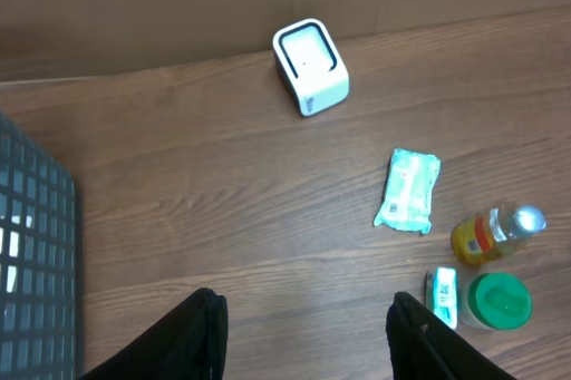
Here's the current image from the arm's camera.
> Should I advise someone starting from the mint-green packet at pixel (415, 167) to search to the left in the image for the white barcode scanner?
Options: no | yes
yes
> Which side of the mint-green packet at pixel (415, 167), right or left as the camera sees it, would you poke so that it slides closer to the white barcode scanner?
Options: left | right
right
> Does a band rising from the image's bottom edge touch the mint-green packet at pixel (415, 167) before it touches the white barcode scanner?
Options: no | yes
yes
